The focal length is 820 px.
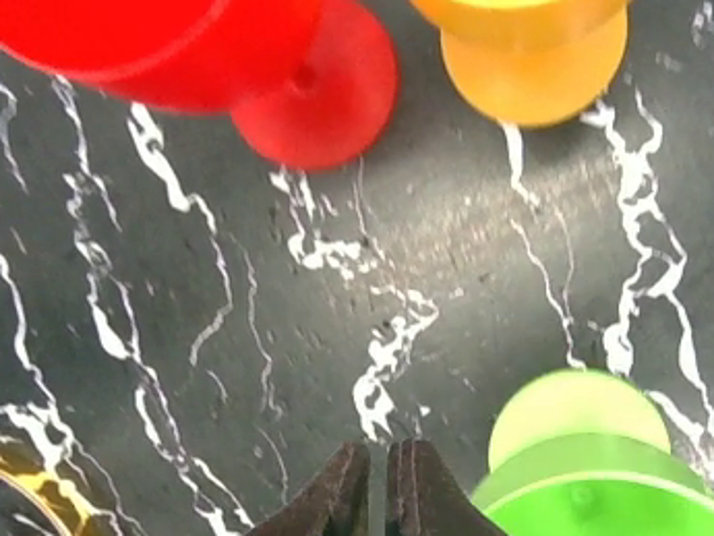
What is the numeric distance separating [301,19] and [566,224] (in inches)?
5.97

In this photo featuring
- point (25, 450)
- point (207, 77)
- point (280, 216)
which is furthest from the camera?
point (25, 450)

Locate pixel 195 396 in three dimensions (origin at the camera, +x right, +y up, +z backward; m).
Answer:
(-0.072, -0.058, -0.368)

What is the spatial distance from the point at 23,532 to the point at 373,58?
0.257m

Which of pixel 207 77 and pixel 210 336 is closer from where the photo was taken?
pixel 207 77

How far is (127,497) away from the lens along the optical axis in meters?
0.374

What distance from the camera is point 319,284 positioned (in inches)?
14.01

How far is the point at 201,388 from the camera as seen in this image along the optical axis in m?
0.367

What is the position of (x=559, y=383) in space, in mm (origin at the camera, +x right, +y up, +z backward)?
(85, -48, -332)

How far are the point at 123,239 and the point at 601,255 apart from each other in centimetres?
20.9

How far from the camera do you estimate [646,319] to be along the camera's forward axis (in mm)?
325

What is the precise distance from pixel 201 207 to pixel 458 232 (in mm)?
113

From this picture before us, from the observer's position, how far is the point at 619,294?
1.076 feet

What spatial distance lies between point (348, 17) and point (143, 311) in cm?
15.5

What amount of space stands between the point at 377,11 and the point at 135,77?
0.178 metres

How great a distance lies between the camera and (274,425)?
0.359 m

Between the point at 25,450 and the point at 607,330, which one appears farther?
the point at 25,450

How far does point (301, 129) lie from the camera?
35.6 centimetres

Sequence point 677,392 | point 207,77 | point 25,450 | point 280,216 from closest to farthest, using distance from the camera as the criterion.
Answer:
point 207,77
point 677,392
point 280,216
point 25,450

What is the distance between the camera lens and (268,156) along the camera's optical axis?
0.360m

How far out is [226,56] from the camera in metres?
0.211

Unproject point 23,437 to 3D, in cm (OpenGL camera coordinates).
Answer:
(-15.5, -8.0, -38.6)
